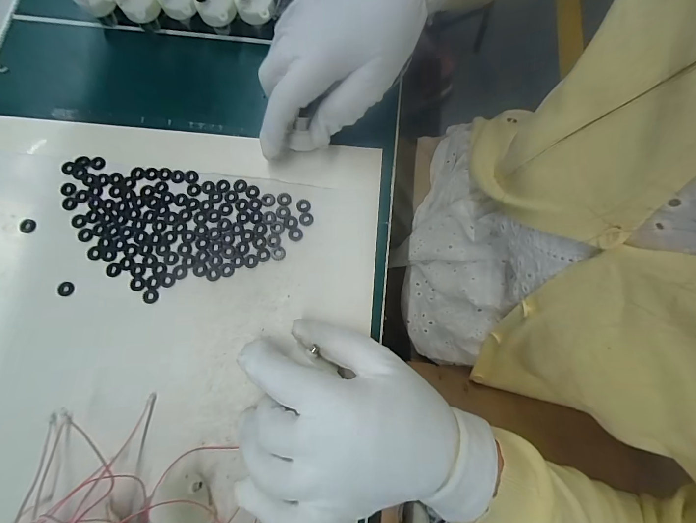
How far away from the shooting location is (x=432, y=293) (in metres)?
0.38

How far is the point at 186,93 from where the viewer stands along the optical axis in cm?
27.5

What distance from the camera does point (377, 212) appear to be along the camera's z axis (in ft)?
0.83

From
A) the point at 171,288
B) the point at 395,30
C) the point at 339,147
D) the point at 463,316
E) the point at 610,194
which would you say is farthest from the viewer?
the point at 463,316

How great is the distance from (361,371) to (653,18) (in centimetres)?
24.5

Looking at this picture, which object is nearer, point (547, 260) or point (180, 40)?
point (547, 260)

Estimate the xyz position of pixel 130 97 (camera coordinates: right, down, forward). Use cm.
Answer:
(-18.3, -13.8, 27.0)

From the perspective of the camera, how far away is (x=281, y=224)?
9.59 inches

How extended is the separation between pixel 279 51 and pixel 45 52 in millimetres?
228

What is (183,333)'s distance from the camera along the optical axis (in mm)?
228

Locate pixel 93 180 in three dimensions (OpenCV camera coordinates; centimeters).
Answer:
(-19.9, -6.3, 24.9)

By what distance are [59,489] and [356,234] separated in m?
0.26

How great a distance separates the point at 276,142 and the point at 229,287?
111mm

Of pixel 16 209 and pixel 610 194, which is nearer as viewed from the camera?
pixel 610 194

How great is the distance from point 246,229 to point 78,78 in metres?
0.20

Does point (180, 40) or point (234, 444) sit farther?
point (180, 40)

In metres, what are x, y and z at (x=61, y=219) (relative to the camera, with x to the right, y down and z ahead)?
(-0.217, -0.032, 0.242)

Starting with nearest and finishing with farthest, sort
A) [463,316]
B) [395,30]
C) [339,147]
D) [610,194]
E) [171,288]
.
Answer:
[610,194], [395,30], [171,288], [339,147], [463,316]

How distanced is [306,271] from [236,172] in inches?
3.89

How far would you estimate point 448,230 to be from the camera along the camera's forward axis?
0.36 metres

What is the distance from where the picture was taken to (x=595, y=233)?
0.610 feet

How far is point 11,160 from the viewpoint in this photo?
0.25 m

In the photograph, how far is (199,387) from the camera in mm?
219
